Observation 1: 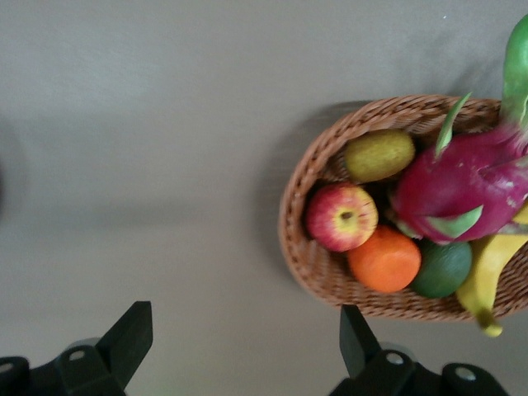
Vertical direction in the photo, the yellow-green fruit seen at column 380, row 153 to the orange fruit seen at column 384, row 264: down.
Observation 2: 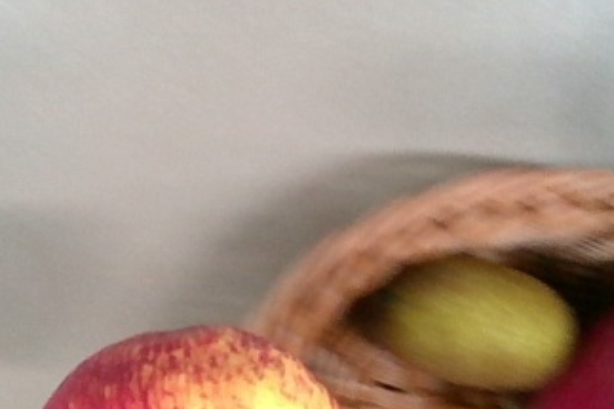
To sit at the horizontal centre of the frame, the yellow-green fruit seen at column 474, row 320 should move left.
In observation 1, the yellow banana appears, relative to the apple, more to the right.
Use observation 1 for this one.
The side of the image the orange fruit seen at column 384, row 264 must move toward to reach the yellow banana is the right.
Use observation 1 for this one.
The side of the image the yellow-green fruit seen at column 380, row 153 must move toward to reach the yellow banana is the right.
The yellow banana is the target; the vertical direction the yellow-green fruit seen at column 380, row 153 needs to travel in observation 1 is down.
